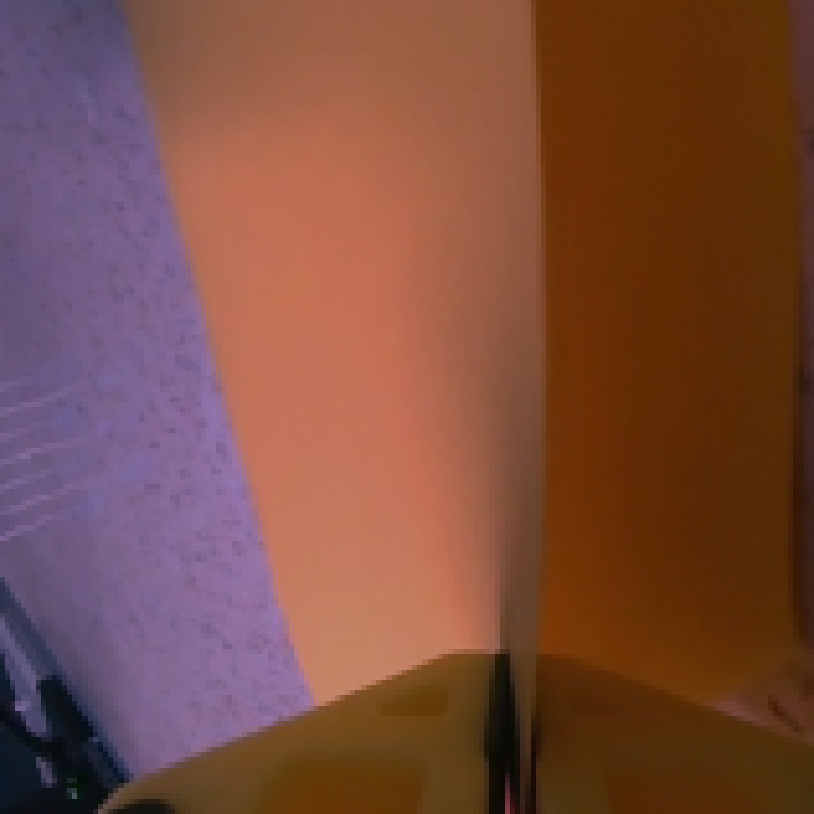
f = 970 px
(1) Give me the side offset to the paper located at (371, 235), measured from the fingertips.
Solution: 16 mm to the left
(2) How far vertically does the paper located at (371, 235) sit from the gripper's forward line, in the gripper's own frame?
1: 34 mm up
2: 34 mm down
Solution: 1
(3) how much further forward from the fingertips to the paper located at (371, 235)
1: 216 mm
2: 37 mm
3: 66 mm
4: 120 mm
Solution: 2
